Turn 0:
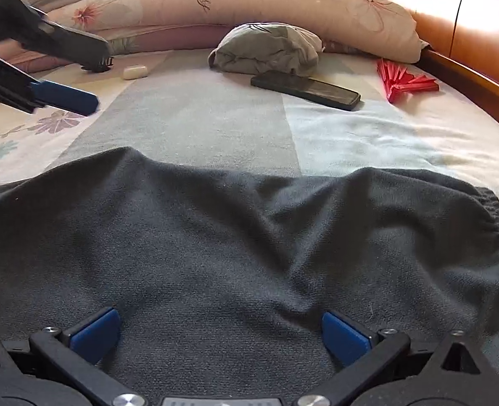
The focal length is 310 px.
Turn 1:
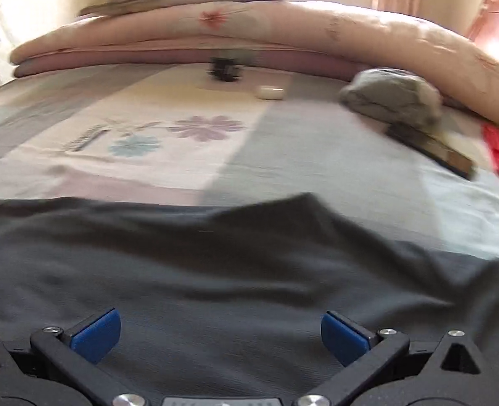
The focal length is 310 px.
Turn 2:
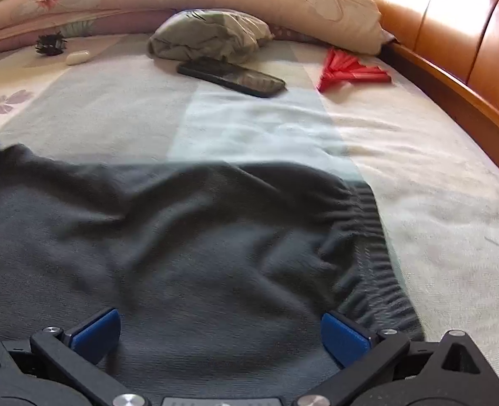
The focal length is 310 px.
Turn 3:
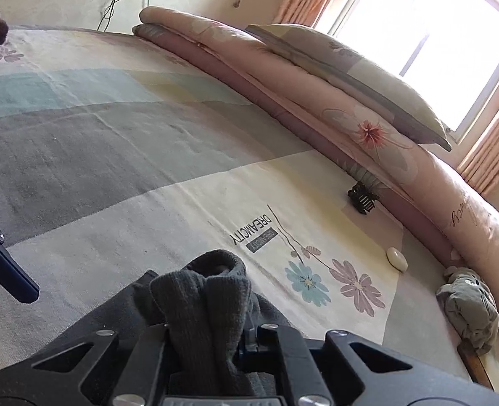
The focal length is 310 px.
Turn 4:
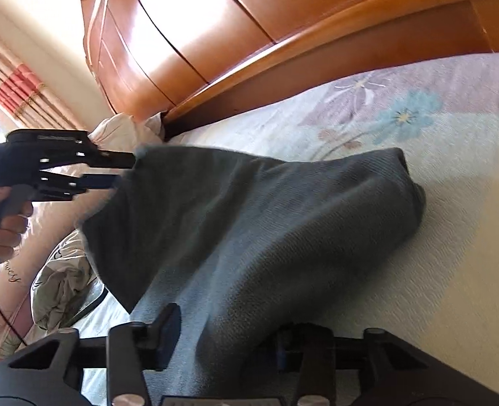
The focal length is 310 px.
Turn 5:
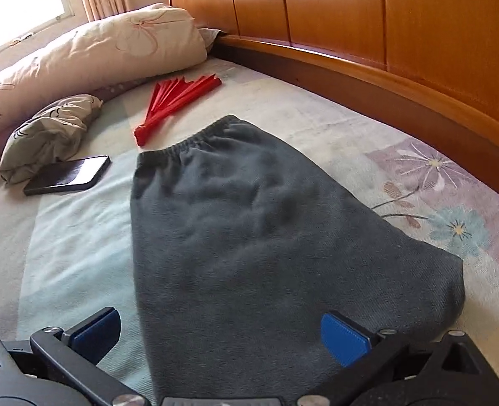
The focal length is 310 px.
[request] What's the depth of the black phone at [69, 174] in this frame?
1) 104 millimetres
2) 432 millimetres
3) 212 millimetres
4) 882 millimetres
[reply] 2
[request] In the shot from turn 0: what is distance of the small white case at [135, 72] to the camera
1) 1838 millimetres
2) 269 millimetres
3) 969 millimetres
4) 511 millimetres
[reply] 4
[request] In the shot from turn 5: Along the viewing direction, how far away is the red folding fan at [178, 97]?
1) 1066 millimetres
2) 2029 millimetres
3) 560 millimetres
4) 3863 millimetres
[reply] 3
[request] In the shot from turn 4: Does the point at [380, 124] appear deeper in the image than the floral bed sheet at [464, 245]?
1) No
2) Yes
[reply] 2
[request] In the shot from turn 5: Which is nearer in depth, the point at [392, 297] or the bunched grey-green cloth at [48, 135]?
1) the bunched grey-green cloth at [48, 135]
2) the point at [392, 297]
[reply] 2
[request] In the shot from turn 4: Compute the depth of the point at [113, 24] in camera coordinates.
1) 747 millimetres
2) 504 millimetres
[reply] 1
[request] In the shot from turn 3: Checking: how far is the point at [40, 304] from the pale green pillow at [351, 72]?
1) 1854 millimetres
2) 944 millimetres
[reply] 2
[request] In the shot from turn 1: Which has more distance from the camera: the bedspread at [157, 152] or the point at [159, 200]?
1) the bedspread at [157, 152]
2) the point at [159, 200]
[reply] 1
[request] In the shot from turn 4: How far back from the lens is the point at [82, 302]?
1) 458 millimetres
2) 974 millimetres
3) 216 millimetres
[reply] 1
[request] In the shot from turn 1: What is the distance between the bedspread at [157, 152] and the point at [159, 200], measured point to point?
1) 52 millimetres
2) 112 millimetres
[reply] 2
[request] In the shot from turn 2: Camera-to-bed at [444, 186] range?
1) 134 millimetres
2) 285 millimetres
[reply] 2
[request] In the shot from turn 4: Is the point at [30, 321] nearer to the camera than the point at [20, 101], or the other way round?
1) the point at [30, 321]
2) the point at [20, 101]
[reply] 1
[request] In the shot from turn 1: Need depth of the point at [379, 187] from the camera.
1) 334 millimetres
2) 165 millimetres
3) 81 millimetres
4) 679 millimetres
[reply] 1
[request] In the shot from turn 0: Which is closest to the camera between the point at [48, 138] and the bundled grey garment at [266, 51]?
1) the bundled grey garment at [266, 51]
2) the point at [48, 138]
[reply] 2
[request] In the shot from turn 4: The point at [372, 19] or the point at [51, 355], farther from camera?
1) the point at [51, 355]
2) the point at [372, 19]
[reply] 2
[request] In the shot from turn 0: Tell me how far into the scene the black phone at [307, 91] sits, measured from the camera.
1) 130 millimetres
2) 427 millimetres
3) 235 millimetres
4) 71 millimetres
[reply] 2
